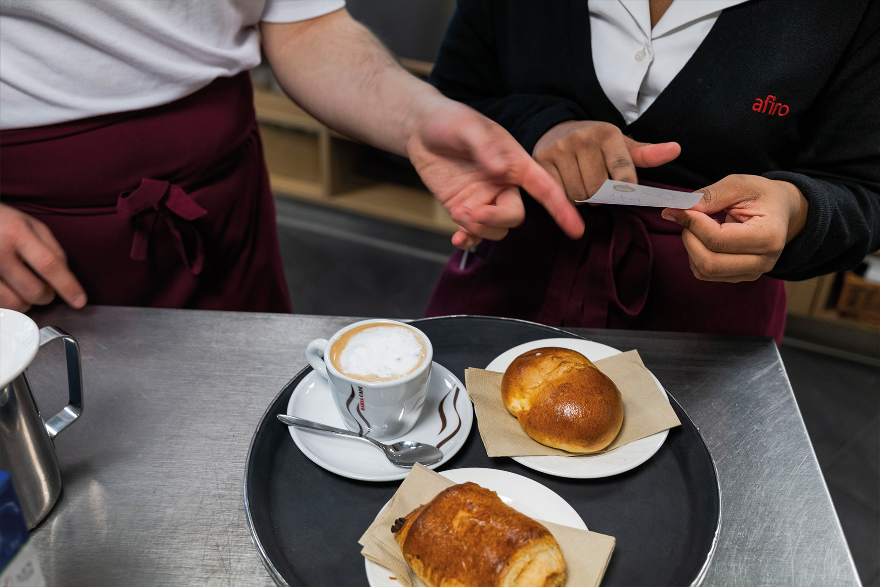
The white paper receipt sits 61.5 cm from the camera.
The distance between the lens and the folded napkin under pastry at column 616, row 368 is 66.8 cm.
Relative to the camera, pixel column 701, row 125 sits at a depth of 76.4 cm.
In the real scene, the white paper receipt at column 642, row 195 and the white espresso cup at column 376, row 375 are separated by 25.6 cm, point to point.
